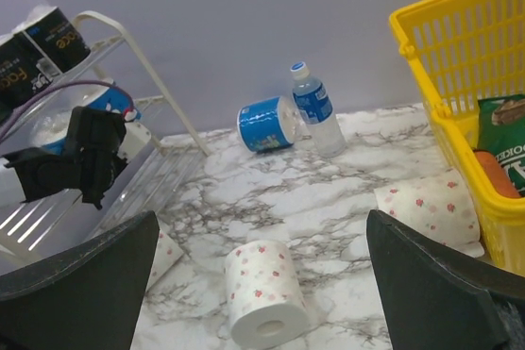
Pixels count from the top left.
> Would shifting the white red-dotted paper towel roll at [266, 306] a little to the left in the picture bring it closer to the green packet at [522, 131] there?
no
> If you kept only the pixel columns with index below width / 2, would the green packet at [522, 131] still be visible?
no
